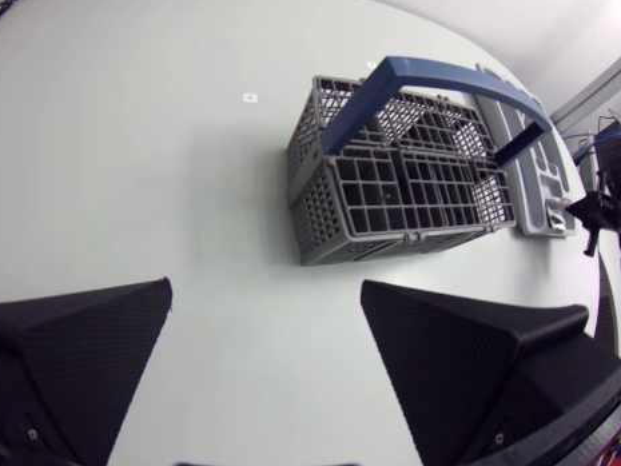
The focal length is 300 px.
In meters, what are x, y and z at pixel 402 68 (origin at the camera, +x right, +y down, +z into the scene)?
(0.054, -0.089, 0.146)

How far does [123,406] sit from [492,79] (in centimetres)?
26.2

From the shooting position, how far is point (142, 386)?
0.755 ft

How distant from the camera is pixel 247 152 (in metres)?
0.33

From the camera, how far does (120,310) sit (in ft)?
0.23

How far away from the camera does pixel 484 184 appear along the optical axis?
282 mm

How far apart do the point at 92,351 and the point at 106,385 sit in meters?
0.01

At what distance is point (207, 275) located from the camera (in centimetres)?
28.2

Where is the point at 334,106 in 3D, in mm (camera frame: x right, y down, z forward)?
(22, -106, 238)

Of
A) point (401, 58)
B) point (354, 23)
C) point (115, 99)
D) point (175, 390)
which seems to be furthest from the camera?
point (354, 23)

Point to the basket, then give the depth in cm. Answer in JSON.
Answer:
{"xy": [399, 184], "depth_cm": 24.6}

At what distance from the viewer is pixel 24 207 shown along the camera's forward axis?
22.7 centimetres

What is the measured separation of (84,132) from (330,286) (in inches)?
13.42

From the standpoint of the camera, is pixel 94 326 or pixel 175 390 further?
pixel 175 390

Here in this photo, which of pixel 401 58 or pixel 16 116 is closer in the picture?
pixel 401 58

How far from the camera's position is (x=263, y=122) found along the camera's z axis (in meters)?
0.35

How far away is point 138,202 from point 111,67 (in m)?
0.22

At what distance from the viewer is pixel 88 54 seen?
0.30 meters
